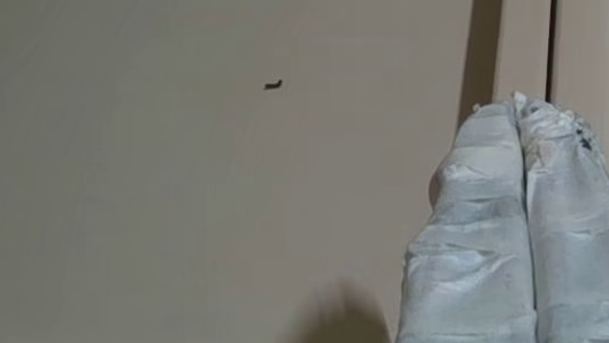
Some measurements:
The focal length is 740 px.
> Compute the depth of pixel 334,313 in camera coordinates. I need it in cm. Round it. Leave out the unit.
24
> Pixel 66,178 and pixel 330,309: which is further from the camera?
pixel 66,178
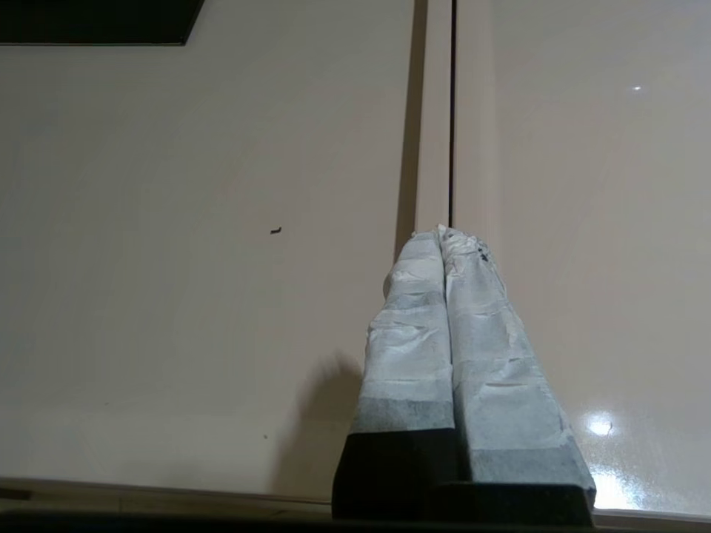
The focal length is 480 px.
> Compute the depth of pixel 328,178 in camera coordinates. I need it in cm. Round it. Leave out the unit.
29
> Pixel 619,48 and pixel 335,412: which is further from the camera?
pixel 619,48
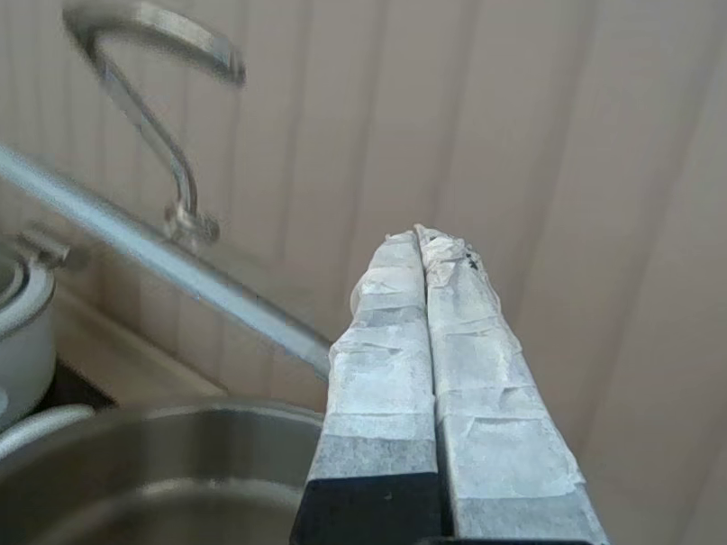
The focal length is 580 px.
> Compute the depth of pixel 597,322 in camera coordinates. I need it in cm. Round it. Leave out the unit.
38
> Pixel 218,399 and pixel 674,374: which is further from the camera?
pixel 218,399
